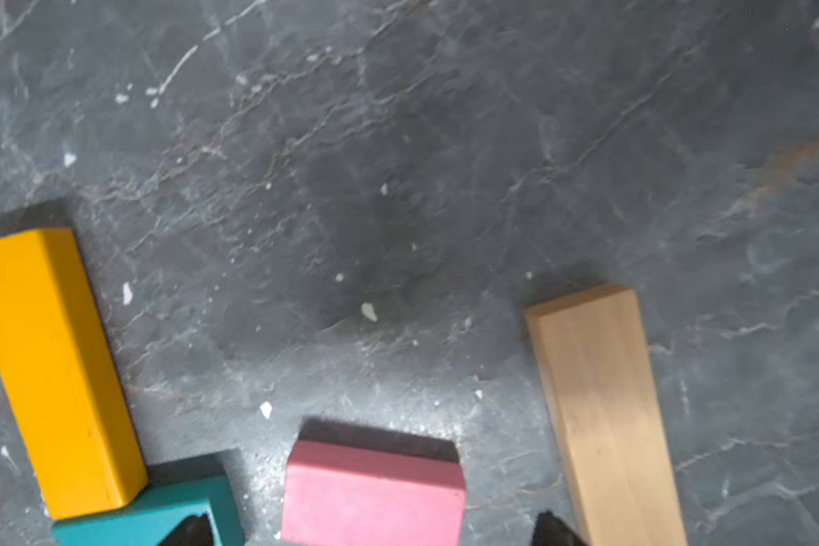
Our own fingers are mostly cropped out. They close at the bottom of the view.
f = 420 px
Estimate the sideways and vertical offset of the teal block @ <106, 542> from the gripper's line of sight.
[a] left: 9.8 cm / down: 4.8 cm
[b] right: 9.8 cm / up: 4.8 cm
[c] right: 9.8 cm / down: 4.8 cm
[d] left: 9.8 cm / up: 4.8 cm
[a]
Ignoring left-right and up-down, how far ahead of the fingers along the tool axis is the pink block @ <377, 504>?
[a] 3.3 cm
[b] 2.2 cm
[a]
Left/right offset of the pink block @ <377, 504> with respect to the end effector? Measure in cm.
Left: 0.3 cm
How far does the arm still need to advance before the fingertips are even with the teal block @ <106, 542>? Measure in cm.
3.1 cm
